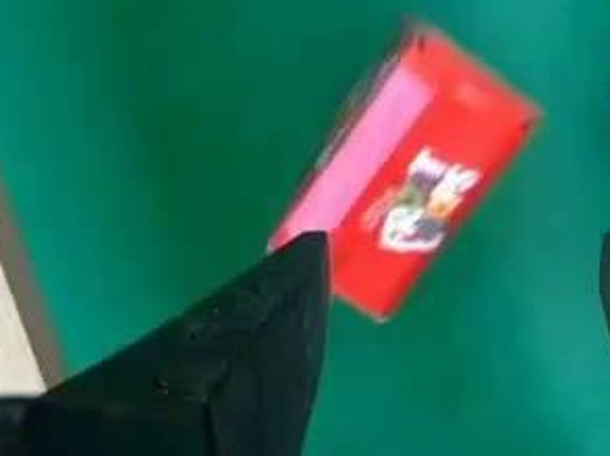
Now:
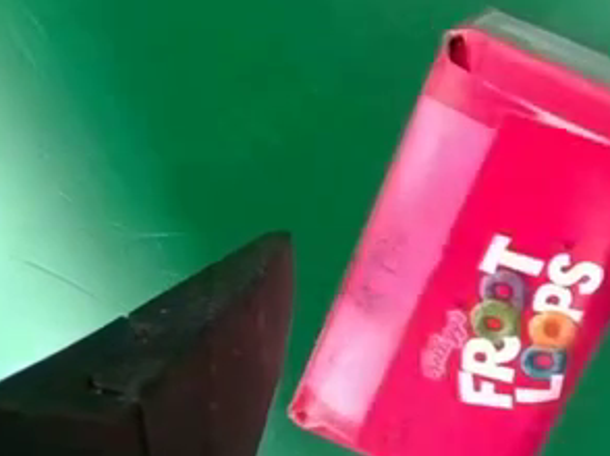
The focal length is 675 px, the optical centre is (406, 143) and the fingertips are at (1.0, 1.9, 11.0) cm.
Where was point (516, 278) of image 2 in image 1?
[428, 176]
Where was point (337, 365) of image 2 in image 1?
[310, 212]
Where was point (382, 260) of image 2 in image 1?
[353, 151]
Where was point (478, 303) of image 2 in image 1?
[403, 186]
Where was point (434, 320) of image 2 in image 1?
[377, 192]
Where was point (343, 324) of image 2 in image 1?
[319, 187]
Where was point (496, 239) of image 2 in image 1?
[422, 152]
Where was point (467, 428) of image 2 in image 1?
[380, 261]
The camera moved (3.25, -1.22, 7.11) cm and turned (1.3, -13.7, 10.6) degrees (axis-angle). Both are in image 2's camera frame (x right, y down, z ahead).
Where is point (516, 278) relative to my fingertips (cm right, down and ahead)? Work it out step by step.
In image 1: (428, 176)
Lens distortion: small
With the camera's turn undone = (428, 176) rotated by (-1.3, 13.7, -10.6) degrees = (601, 173)
Parallax in y = 173 - 278 = -105 px
Pixels from centre = 173 - 143 = 30 px
Depth = (focal length · move down - pixels from centre · move ahead) / parallax = (675 · (-1.22) - 30 · 7.11) / (-105) = (-823.5 - 213.3) / (-105) = -1036.8 / (-105) = 9.9 cm
Right of the camera = (x - centre x) · depth / focal length = (516 - 406) · 9.9 / 675 = 1.6 cm
Down from the camera = (y - centre y) · depth / focal length = (278 - 143) · 9.9 / 675 = 2.0 cm
Offset = (right, down, depth) - fingertips = (1.6, 2.0, 9.9) - (1.0, 1.9, 11.0) = (0.6, 0.1, -1.1) cm
Between the fingers? yes
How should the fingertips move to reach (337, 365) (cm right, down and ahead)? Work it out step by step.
In image 1: (310, 212)
Lens distortion: small
With the camera's turn undone = (310, 212) rotated by (-1.3, 13.7, -10.6) degrees = (487, 229)
Parallax in x = 487 - 337 = 150 px
Pixels from centre = 487 - 406 = 81 px
Depth = (focal length · move right - pixels from centre · move ahead) / parallax = (675 · 3.25 - 81 · 7.11) / 150 = (2193.75 - 575.91) / 150 = 1617.84 / 150 = 10.8 cm
Right of the camera = (x - centre x) · depth / focal length = (337 - 406) · 10.8 / 675 = -1.1 cm
Down from the camera = (y - centre y) · depth / focal length = (365 - 143) · 10.8 / 675 = 3.6 cm
Offset = (right, down, depth) - fingertips = (-1.1, 3.6, 10.8) - (1.0, 1.9, 11.0) = (-2.1, 1.7, -0.2) cm
Between the fingers? maybe
